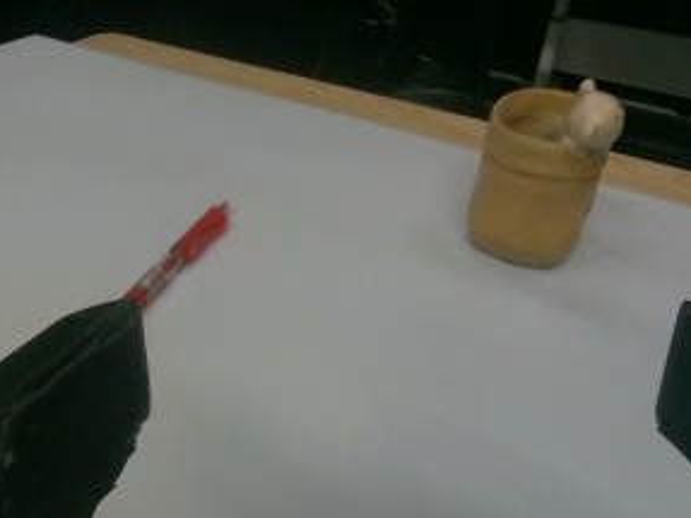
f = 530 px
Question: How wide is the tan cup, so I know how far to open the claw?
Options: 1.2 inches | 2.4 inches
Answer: 2.4 inches

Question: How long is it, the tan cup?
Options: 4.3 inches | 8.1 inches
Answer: 4.3 inches

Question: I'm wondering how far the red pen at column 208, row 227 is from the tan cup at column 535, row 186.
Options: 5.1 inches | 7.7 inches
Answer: 7.7 inches

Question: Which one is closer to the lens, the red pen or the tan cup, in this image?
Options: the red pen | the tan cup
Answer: the tan cup

